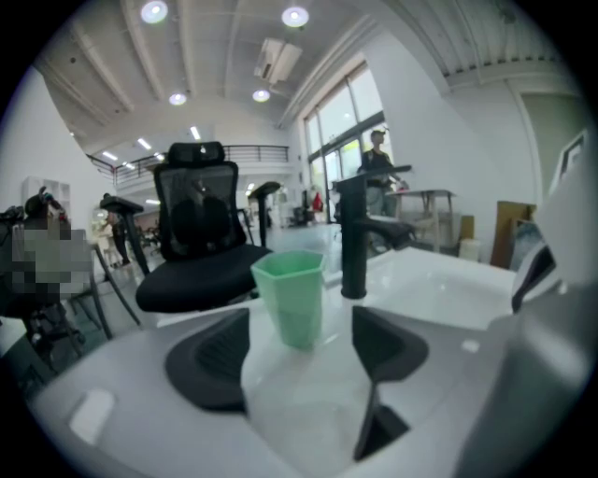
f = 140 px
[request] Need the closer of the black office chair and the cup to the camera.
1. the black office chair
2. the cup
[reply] 2
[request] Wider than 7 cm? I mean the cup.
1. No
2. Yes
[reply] 1
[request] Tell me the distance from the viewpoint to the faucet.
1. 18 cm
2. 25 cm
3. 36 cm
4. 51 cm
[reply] 1
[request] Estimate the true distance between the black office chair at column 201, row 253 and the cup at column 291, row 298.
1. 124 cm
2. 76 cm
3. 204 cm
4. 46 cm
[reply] 2
